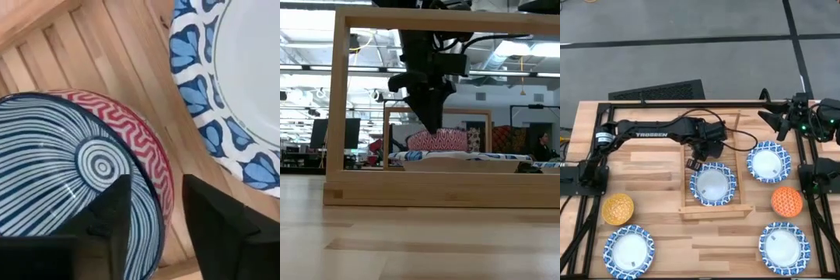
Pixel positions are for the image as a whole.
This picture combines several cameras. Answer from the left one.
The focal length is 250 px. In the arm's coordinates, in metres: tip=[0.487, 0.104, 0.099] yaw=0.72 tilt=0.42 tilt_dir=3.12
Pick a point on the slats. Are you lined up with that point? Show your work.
Slats: at (77, 47)
Where the gripper would land: (181, 162)
Gap right in the image ~ -0.077 m
Gap up in the image ~ 0.085 m
Image right, in the arm's axes = (cos(yaw), sin(yaw)) = (cos(0.72), sin(0.72)) = (0.752, 0.659)
Image up, in the arm's axes = (-sin(yaw), cos(yaw)) = (-0.659, 0.752)
Move = gap right * image right + gap up * image up = -0.077 * (0.752, 0.659) + 0.085 * (-0.659, 0.752) = (-0.114, 0.013) m
Goal = tip + move = (0.487, 0.104) + (-0.114, 0.013) = (0.373, 0.117) m
Distance to move = sqrt((-0.114)**2 + 0.013**2) = 0.115 m
Lined up (within 0.02 m)? 0.115 >= 0.02, so no
